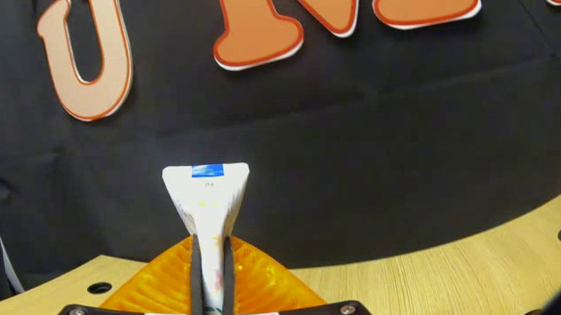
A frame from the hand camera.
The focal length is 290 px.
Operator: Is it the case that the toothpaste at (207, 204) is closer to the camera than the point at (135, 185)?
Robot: Yes
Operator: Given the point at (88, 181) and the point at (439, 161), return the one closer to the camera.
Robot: The point at (439, 161)
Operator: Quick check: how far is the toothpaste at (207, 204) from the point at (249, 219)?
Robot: 13.3 inches
